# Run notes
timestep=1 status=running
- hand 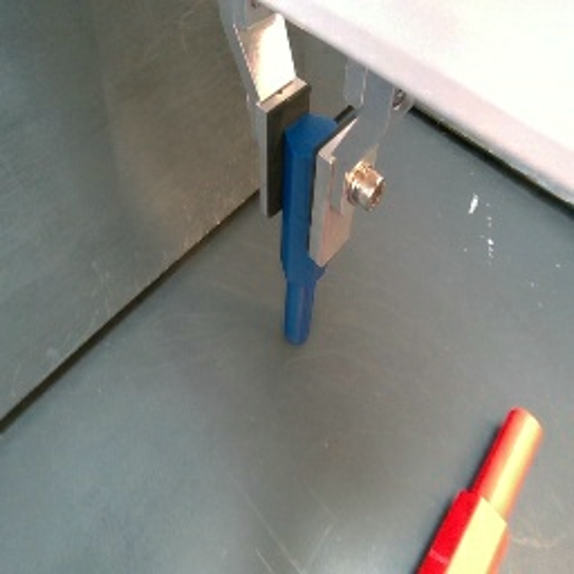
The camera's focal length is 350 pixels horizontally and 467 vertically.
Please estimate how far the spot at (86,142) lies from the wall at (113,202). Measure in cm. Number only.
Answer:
2.7
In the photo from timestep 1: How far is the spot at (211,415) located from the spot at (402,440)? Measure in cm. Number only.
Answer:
10.0
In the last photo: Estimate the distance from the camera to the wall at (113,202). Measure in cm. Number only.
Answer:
19.8
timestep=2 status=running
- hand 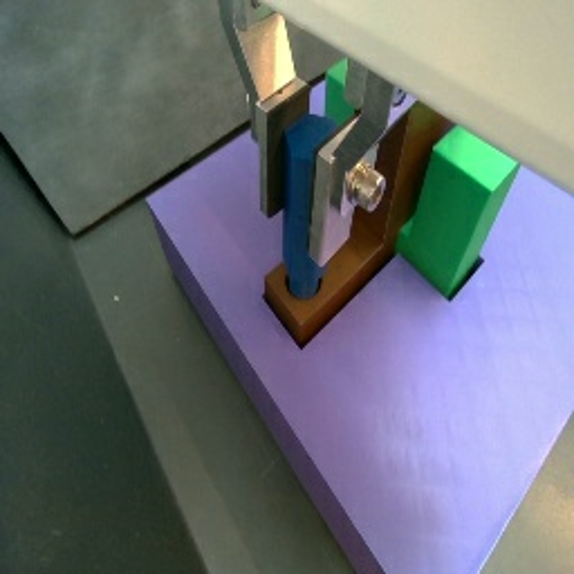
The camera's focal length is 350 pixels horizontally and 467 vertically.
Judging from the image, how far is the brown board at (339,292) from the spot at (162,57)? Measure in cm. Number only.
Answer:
24.6
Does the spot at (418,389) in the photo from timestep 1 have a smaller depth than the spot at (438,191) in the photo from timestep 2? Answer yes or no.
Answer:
no
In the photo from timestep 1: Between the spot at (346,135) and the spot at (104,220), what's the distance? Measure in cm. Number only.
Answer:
14.8
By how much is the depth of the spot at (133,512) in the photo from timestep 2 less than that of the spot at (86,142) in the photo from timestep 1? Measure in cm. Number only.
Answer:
2.7
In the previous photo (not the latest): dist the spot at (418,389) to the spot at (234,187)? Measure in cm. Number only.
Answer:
15.1
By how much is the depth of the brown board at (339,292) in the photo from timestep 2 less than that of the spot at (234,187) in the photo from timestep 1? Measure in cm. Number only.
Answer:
5.8
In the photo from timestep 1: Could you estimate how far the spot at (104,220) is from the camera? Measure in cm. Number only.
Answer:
19.6
